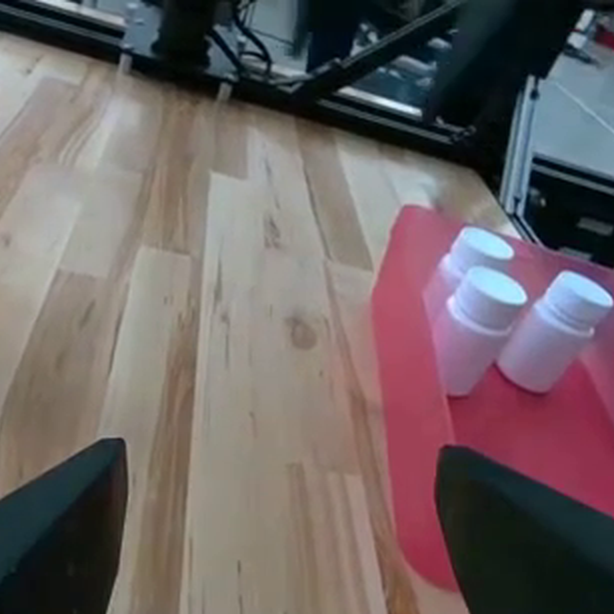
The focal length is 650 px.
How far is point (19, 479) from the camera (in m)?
0.27
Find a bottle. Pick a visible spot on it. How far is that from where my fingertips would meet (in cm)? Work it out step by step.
Where the fingertips would meet: pixel (292, 478), depth: about 11.0 cm
Bottle: pixel (569, 313), depth: about 39.1 cm
Forward = object depth - fingertip depth = 39.1 - 11.0 = 28.1 cm
Right of the fingertips: about 19.4 cm
Down from the fingertips: about -5.1 cm
Total distance = sqrt(forward^2 + right^2 + down^2) = sqrt(28.1^2 + 19.4^2 + (-5.1)^2) = 34.5 cm
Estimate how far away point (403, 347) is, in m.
0.35
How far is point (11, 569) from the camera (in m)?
0.06
